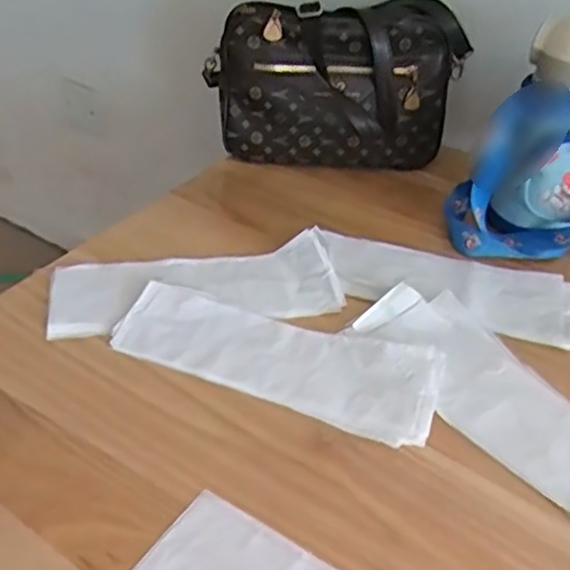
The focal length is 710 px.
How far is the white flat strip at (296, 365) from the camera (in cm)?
57.6
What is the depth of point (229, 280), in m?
0.624
